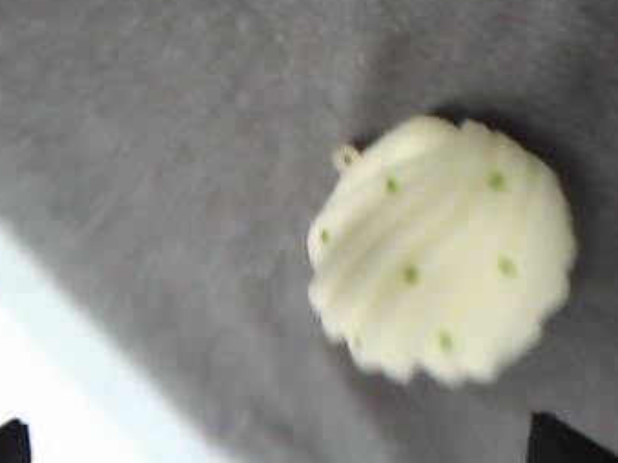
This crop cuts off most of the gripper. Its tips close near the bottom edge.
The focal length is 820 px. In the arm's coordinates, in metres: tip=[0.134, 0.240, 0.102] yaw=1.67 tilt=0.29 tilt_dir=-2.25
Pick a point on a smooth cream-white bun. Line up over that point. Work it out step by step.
Smooth cream-white bun: pixel (440, 239)
Going straight down, the gripper lands at: (335, 346)
Offset right in the picture ≈ 0.020 m
Offset up in the picture ≈ 0.024 m
Picture right, in the arm's axes = (cos(yaw), sin(yaw)) = (cos(1.67), sin(1.67)) = (-0.099, 0.995)
Picture up, in the arm's axes = (-sin(yaw), cos(yaw)) = (-0.995, -0.099)
Move = offset right × picture right + offset up × picture up = 0.020 × (-0.099, 0.995) + 0.024 × (-0.995, -0.099) = (-0.026, 0.018) m
Target = tip + move = (0.134, 0.240) + (-0.026, 0.018) = (0.108, 0.258) m
Distance to move = √((-0.026)² + 0.018²) = 0.032 m
Lined up before the move (within 0.02 m)? 0.032 ≥ 0.02, so no
